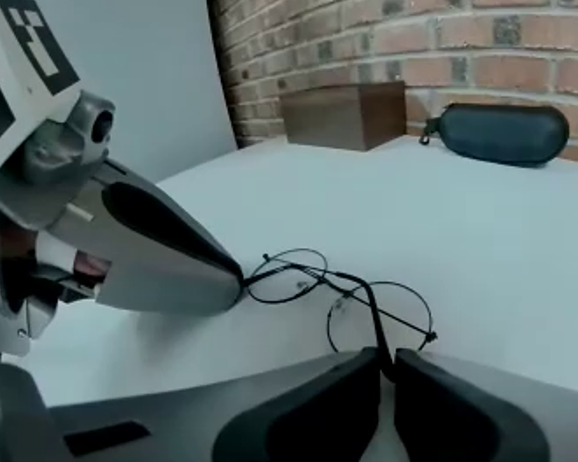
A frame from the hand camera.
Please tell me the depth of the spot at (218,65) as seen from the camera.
Its depth is about 885 millimetres.

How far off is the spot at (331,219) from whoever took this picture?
237 millimetres, roughly.

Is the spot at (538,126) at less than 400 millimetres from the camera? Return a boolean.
True

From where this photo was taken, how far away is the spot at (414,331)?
Depth: 120 millimetres.

